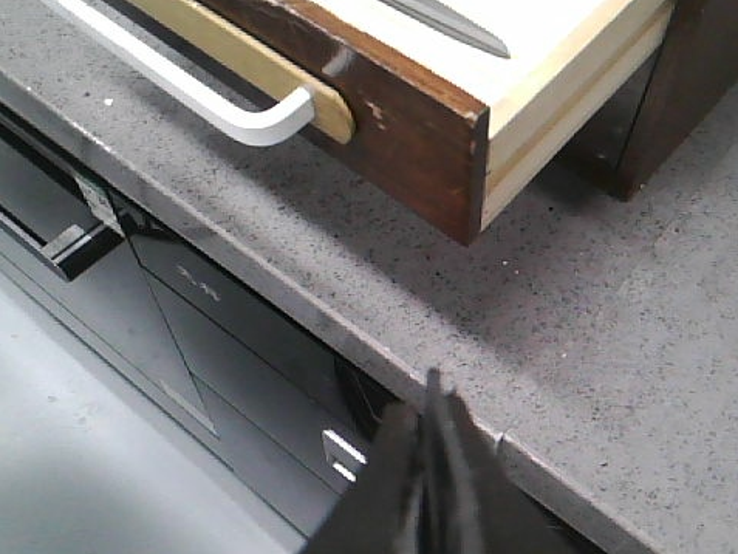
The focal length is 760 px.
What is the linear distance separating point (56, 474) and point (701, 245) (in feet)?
3.806

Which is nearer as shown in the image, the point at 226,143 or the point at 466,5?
the point at 466,5

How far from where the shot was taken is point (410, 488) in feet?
0.289

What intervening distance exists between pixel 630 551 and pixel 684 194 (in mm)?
217

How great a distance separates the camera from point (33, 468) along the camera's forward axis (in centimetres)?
130.4

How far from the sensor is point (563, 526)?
39.3cm

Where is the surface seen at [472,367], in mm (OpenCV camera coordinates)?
(54, 47, 396)

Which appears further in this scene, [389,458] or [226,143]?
[226,143]

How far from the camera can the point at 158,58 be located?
320mm

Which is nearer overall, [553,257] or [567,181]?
[553,257]

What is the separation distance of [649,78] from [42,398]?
1254 millimetres

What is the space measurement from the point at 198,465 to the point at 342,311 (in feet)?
3.135

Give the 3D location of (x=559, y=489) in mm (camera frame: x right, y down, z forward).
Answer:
(92, 102, 367)

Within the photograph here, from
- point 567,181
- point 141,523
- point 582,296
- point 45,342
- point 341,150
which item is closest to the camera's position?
point 341,150

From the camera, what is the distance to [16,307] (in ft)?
4.840

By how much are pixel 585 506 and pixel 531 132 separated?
182 mm

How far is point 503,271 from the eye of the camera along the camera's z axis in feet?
1.402

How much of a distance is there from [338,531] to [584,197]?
406 mm

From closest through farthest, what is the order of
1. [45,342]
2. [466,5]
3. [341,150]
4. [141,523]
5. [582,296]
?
1. [341,150]
2. [466,5]
3. [582,296]
4. [141,523]
5. [45,342]

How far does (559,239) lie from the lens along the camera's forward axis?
438 millimetres

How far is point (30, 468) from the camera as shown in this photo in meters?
1.305

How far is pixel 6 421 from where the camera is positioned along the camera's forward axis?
135.1 cm

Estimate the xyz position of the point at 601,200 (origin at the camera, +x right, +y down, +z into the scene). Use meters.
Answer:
(0.141, -0.046, 0.454)
